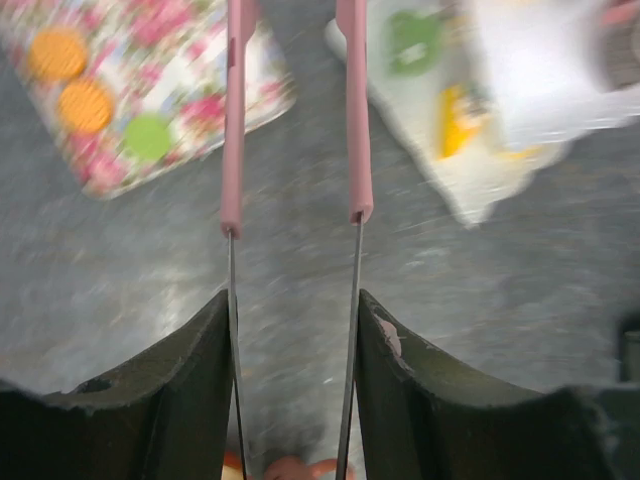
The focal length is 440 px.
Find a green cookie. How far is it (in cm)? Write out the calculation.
Position in the image: (415, 29)
Endpoints: (389, 42), (439, 42)
Span in the image = 439 − 389 = 50 px
Physical span ≈ 4.8 cm
Depth = focal length × physical span / span in the image = 440 × 4.8 / 50 = 42.2 cm
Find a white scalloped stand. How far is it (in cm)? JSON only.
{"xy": [533, 37], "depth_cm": 32.5}
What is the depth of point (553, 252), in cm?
47.7
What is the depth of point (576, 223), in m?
0.48
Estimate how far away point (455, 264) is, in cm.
46.1
